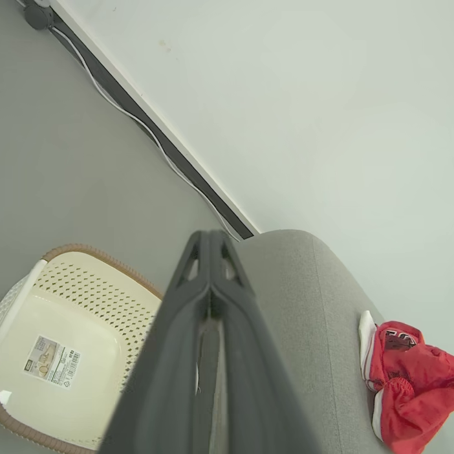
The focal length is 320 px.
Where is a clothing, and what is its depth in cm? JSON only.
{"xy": [420, 380], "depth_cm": 50.3}
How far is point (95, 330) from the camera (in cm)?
55.2
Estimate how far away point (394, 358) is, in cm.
53.9
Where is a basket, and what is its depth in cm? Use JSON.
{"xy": [50, 364], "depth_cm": 47.5}
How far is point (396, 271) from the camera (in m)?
1.094
